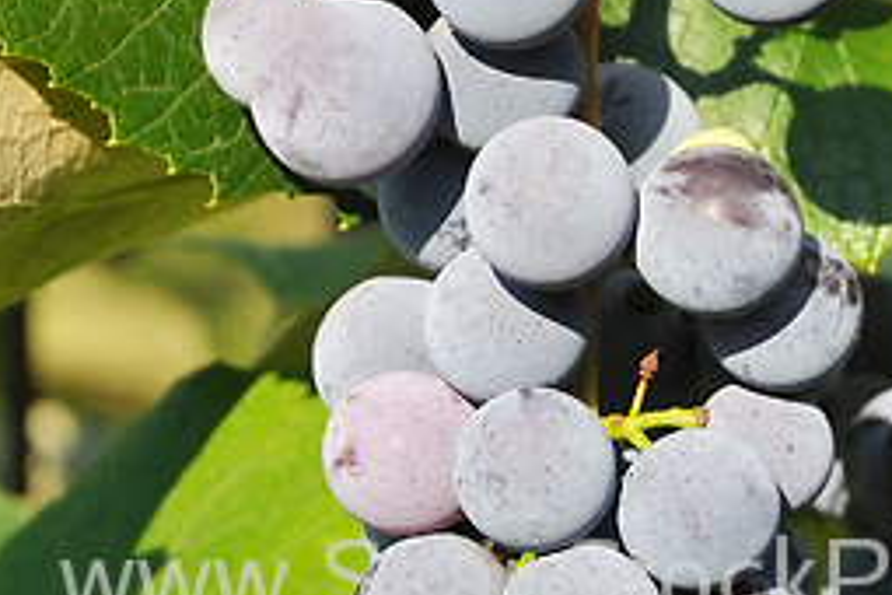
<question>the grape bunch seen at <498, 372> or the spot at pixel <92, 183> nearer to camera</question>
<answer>Between the grape bunch seen at <498, 372> and the spot at pixel <92, 183>, the lens is nearest to the grape bunch seen at <498, 372>.</answer>
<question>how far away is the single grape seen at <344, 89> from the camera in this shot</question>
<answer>Measured from the camera, the single grape seen at <344, 89> is 273 millimetres away.</answer>
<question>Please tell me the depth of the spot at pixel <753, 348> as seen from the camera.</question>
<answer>The picture puts the spot at pixel <753, 348> at a depth of 280 millimetres.</answer>
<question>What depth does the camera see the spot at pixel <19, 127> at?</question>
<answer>The camera is separated from the spot at pixel <19, 127> by 308 millimetres.</answer>
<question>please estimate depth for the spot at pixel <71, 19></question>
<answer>The distance between the lens and the spot at pixel <71, 19> is 299 millimetres.</answer>
